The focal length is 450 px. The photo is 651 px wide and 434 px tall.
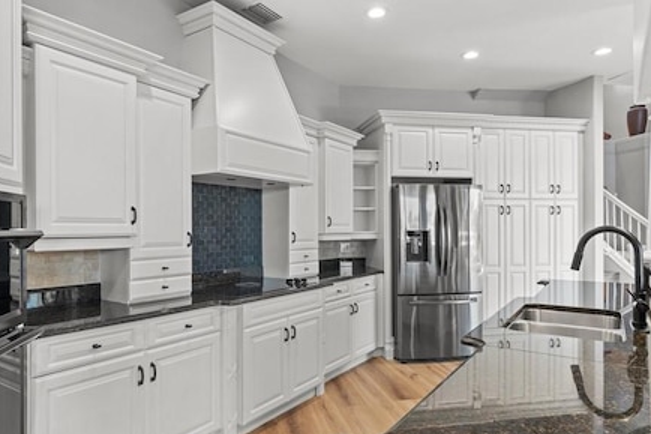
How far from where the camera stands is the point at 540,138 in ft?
16.1

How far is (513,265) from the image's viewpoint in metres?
4.77

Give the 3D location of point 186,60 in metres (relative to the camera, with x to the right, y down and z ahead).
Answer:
(-0.97, -1.08, 3.12)

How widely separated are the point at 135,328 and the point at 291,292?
116 centimetres

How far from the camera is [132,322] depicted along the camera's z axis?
207 centimetres

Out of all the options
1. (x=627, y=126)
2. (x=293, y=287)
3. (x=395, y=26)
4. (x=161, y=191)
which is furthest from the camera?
(x=627, y=126)

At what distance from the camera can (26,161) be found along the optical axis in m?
1.97

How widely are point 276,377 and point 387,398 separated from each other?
1013 millimetres

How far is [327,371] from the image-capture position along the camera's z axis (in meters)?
3.66

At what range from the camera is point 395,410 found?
3.18 meters

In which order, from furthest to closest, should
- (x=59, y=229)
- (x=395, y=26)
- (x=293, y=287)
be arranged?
(x=395, y=26) → (x=293, y=287) → (x=59, y=229)

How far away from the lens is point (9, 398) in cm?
142

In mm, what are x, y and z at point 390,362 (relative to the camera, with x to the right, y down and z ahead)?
(626, 1427, 4359)

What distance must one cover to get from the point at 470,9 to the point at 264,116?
1747mm

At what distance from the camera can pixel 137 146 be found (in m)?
2.45

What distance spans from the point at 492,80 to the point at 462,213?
1660 mm

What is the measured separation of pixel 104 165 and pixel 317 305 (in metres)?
1.79

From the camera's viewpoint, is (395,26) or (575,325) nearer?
(575,325)

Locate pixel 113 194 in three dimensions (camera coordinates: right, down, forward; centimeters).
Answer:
(-110, -11, 226)

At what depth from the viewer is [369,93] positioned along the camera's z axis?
516 centimetres

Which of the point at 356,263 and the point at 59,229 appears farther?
the point at 356,263

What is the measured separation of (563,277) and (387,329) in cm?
205

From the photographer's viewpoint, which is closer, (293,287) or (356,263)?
(293,287)
